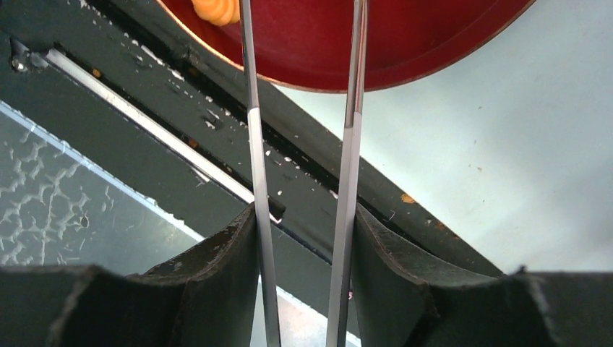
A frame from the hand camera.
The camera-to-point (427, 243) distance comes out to 31 centimetres.
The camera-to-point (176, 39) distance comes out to 24 centimetres.
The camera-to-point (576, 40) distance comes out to 22 centimetres.
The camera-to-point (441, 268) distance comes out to 8 centimetres.
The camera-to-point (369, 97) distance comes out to 24 centimetres.
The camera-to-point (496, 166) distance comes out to 26 centimetres.
